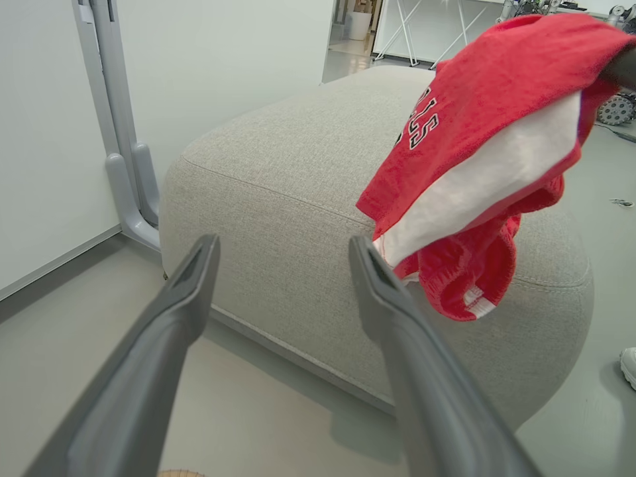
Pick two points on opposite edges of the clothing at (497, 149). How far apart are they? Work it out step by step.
True span ≈ 11.1 cm
Opposite edges: (416, 103), (563, 188)
Span in pixels = √((563 - 416)² + (188 - 103)²) = 170 px
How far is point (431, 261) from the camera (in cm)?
25.7
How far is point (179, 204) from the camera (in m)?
0.468
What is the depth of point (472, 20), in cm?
275.8
